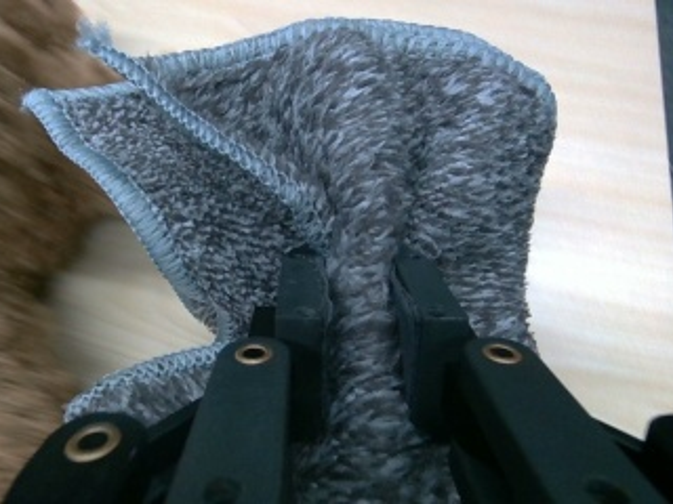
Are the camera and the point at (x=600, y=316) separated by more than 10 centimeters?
yes
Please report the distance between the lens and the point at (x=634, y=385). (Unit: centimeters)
19.4 centimeters
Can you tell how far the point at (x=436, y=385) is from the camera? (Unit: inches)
3.0 inches
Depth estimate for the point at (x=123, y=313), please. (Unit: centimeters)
20.4 centimeters
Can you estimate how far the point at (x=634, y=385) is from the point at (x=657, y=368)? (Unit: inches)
0.5 inches
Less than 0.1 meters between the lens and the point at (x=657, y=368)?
no
